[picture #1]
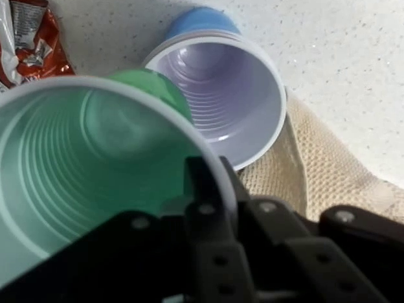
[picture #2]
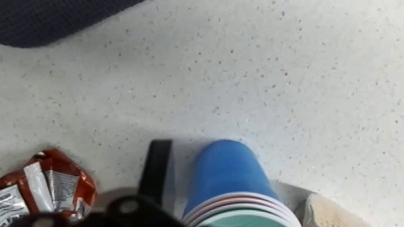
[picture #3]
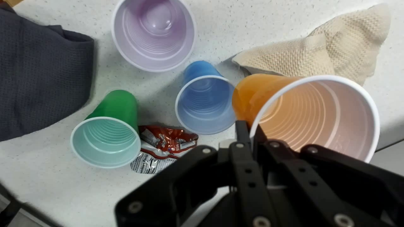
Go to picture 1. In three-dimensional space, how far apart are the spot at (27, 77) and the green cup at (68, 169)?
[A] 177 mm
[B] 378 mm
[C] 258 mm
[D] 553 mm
[A] 177 mm

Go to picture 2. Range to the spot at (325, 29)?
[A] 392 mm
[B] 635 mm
[A] 392 mm

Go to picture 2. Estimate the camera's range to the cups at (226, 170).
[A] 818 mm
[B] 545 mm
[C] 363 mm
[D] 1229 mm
[C] 363 mm

